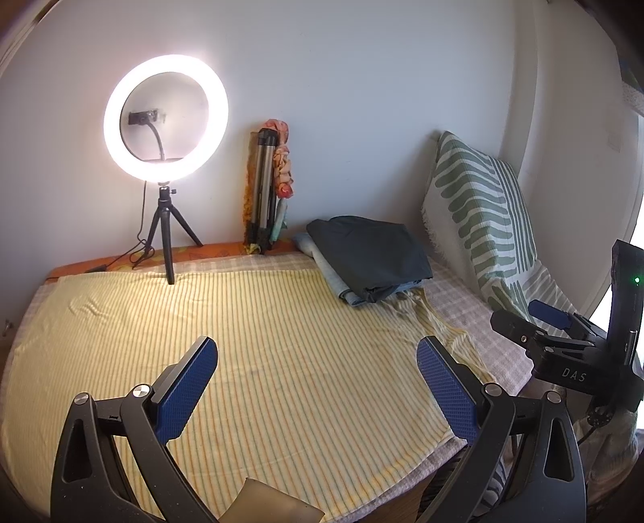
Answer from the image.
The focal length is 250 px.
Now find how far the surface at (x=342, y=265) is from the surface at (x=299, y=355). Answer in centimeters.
20.9 cm
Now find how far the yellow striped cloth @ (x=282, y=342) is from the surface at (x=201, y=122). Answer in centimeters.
48.3 cm
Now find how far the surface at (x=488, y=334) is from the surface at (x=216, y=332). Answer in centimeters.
57.6 cm
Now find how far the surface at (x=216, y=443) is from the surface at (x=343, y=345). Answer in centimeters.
25.6 cm
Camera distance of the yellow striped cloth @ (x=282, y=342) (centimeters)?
38.8 cm
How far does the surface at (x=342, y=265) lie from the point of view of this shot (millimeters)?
503 mm
